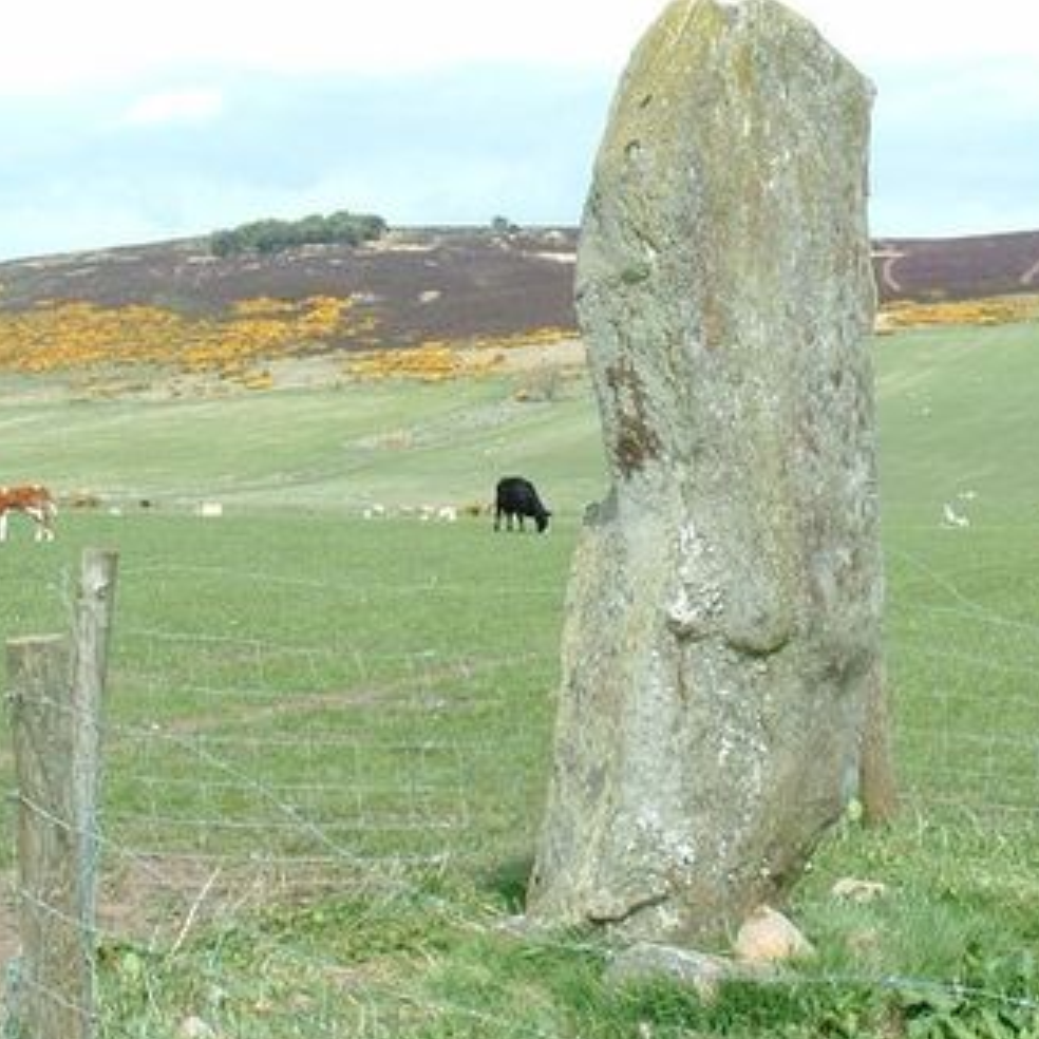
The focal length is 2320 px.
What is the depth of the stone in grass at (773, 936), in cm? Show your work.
Opposite edges: (733, 946), (813, 946)
Actual span: about 32.4 cm
Span in the image = 813 - 733 = 80 px
Depth = focal length * actual span / span in the image = 2320 * 32.4 / 80 = 939.6 cm
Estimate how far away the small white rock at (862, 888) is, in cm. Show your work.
Opposite edges: (832, 886), (886, 893)
Actual span: about 24.2 cm
Span in the image = sqrt((886 - 832)^2 + (893 - 886)^2) = 54 px
Depth = focal length * actual span / span in the image = 2320 * 24.2 / 54 = 1039.7 cm
